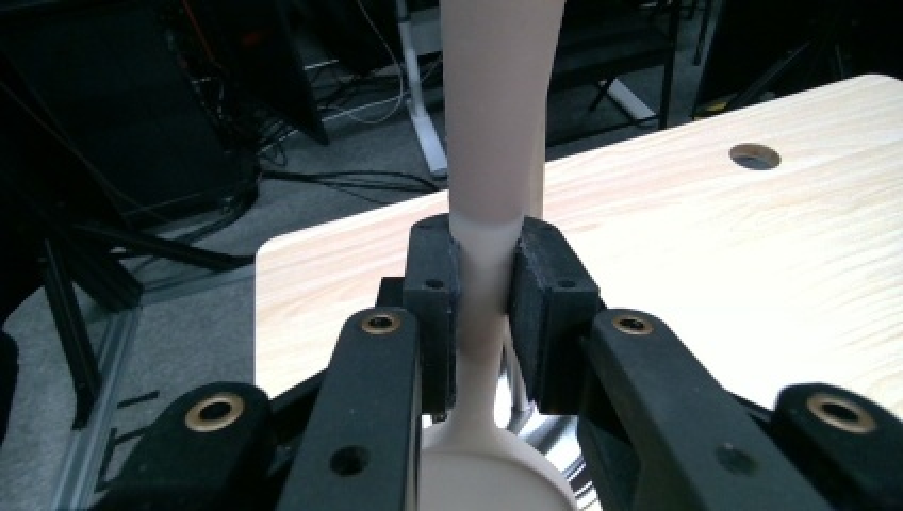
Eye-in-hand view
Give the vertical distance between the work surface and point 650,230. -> 0.0 cm.
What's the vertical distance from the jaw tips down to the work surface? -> 25.2 cm.
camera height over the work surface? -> 33.5 cm.
